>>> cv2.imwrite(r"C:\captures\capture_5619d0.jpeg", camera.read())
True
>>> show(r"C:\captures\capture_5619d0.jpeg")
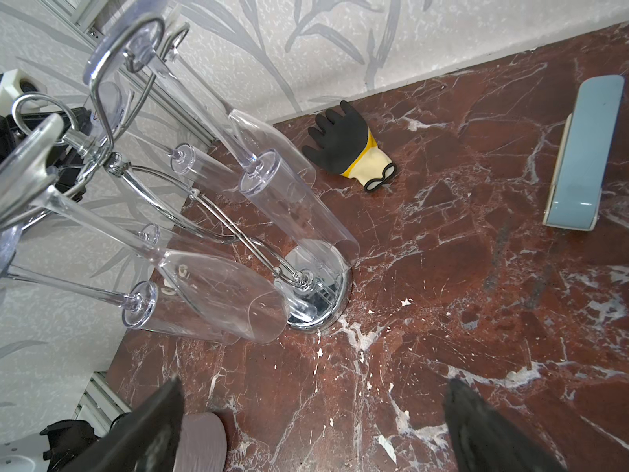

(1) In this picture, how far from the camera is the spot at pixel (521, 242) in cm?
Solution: 31.9 centimetres
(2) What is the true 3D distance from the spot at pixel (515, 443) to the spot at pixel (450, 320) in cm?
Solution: 28.9 centimetres
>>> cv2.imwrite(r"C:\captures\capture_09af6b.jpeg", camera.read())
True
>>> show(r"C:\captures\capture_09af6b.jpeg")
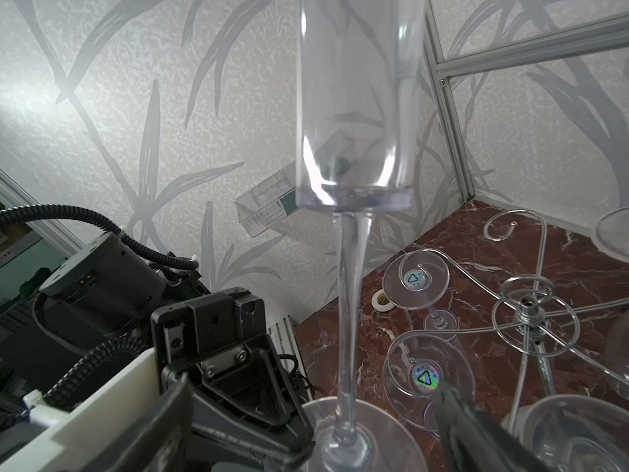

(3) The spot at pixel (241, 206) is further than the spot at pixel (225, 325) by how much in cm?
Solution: 56.3 centimetres
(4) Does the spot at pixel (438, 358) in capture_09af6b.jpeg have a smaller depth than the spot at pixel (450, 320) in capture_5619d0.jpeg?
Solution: yes
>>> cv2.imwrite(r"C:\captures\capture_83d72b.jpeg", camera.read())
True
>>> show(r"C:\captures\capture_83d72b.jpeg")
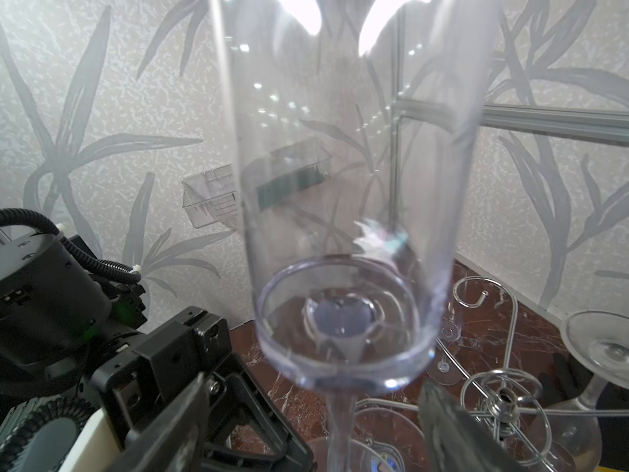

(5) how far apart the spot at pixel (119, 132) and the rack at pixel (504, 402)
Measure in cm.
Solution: 71.6 centimetres
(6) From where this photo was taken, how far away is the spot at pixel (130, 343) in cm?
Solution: 17.9 centimetres
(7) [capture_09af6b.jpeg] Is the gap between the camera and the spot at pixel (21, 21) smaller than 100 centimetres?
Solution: yes
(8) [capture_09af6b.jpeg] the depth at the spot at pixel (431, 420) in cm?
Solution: 20.1 centimetres
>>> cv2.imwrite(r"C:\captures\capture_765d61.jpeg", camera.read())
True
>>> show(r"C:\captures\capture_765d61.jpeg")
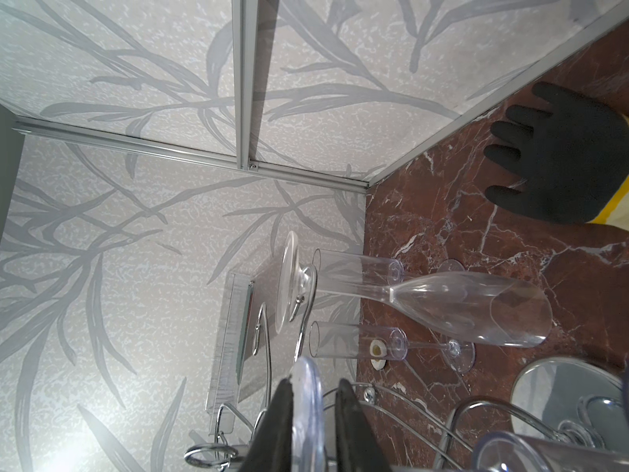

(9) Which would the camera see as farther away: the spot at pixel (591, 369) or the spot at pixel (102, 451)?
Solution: the spot at pixel (102, 451)
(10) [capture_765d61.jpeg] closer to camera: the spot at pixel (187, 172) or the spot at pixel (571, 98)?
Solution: the spot at pixel (571, 98)
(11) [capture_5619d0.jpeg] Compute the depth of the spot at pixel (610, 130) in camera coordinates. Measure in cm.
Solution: 26.8 centimetres
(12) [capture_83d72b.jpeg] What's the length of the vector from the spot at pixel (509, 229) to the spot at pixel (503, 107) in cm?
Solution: 26.7 centimetres
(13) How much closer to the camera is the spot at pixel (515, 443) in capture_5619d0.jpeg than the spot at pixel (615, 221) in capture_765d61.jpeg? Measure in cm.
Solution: 19.6 centimetres
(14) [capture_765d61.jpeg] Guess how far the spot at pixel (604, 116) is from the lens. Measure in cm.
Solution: 26.0 centimetres
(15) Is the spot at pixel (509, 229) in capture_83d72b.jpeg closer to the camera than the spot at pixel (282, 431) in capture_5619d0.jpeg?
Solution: no
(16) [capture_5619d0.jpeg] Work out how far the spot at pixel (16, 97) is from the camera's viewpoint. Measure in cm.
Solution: 29.9 centimetres
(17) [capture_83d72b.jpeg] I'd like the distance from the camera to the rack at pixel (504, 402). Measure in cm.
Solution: 19.3 centimetres
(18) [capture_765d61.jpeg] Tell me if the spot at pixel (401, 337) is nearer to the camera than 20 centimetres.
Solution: no
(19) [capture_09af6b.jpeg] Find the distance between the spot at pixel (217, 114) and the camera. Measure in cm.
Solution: 64.4 centimetres
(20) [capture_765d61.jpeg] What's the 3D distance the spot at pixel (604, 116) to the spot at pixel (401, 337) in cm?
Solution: 32.2 centimetres
